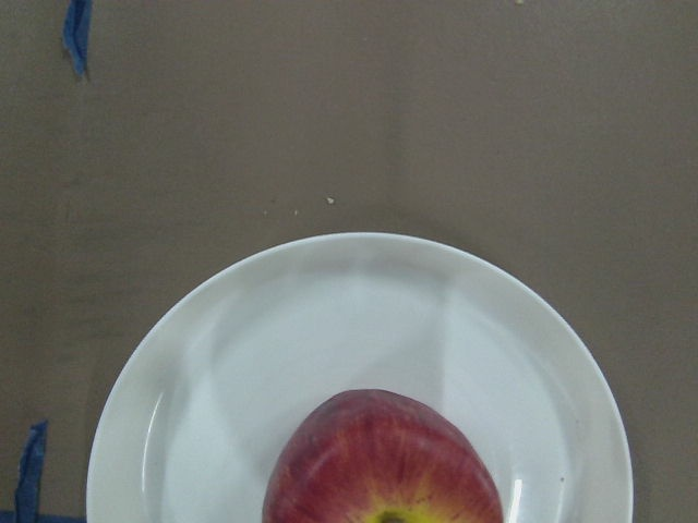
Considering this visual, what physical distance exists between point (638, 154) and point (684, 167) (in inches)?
0.74

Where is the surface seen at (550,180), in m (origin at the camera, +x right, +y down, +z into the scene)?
(0.077, -0.032, 0.193)

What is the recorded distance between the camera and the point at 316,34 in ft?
0.624

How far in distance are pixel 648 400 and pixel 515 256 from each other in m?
0.077

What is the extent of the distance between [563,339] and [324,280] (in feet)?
0.288

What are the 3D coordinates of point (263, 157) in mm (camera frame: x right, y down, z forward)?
(-32, -40, 191)

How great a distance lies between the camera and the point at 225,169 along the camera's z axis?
0.626ft

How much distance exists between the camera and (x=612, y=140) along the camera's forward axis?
0.634 ft

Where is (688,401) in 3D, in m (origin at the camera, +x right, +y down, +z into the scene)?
(0.132, 0.054, 0.196)

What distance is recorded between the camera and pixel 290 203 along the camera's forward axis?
192 millimetres

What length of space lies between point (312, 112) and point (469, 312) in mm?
95

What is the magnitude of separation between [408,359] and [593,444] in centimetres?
7.4

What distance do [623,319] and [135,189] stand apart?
0.631 feet

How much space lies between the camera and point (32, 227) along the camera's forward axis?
7.48 inches

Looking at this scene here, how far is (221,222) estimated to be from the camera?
7.54 inches

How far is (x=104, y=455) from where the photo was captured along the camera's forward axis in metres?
0.175

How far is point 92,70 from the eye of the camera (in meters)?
0.189

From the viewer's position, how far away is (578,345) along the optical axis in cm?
17.8
